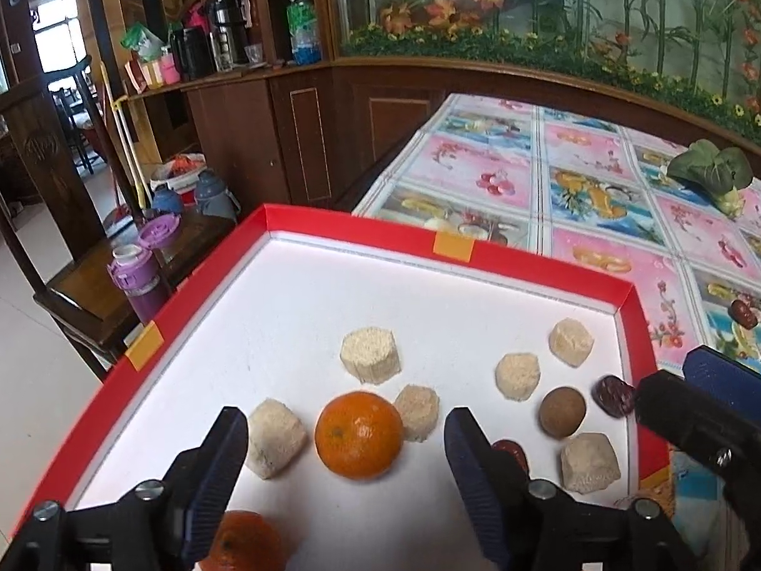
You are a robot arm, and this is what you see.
In image pixel coordinates, with x growing rightward, does the orange seen at (x=359, y=434) have a larger x value than the dark red date? no
Is the x-value of the orange seen at (x=359, y=434) larger than that of the dark red date in the image? no
Pushing the brown round fruit seen at (x=561, y=411) from its left side in the image, would it travel toward the middle or the edge of the photo? the edge
